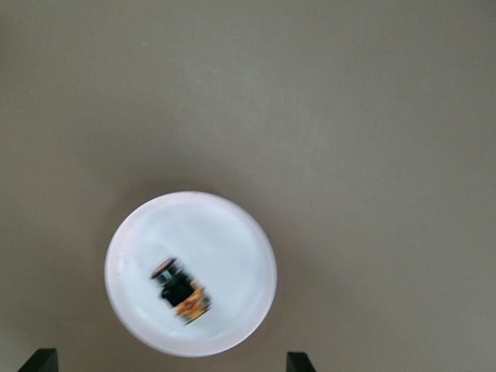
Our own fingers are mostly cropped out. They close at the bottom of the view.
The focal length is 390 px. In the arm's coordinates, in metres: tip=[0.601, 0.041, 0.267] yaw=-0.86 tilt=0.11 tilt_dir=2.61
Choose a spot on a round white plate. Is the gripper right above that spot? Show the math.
Round white plate: pixel (220, 245)
Going straight down, the gripper lands at: (214, 238)
Offset right in the image ≈ 0.006 m
Offset up in the image ≈ -0.008 m
Image right, in the arm's axes = (cos(yaw), sin(yaw)) = (cos(-0.86), sin(-0.86)) = (0.652, -0.758)
Image up, in the arm's axes = (-sin(yaw), cos(yaw)) = (0.758, 0.652)
Move = offset right * image right + offset up * image up = 0.006 * (0.652, -0.758) + (-0.008) * (0.758, 0.652) = (-0.002, -0.010) m
New position = tip + move = (0.601, 0.041) + (-0.002, -0.010) = (0.599, 0.031) m
Length of the move = sqrt((-0.002)^2 + (-0.010)^2) = 0.010 m
Lined up (within 0.02 m)? 0.010 < 0.02, so yes
